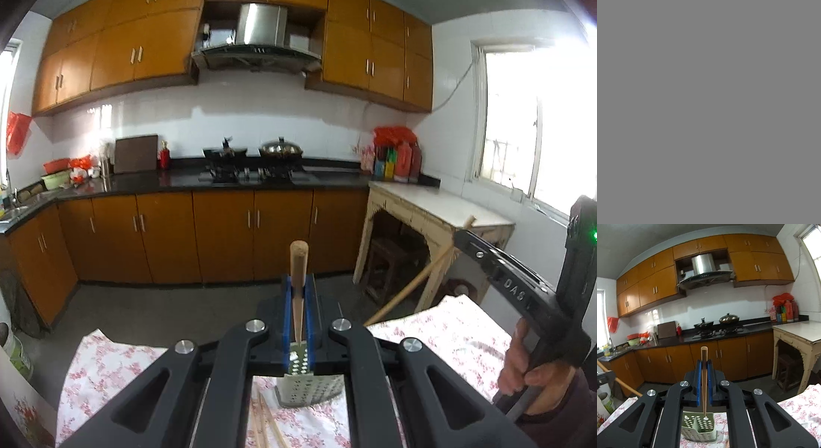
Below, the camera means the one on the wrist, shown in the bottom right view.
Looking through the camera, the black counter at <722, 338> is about 135.7 centimeters away.
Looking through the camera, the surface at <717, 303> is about 182.5 centimeters away.
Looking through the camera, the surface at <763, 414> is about 4.5 centimeters away.
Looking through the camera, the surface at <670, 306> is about 194.0 centimeters away.
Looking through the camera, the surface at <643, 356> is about 157.2 centimeters away.
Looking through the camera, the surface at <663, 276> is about 146.1 centimeters away.
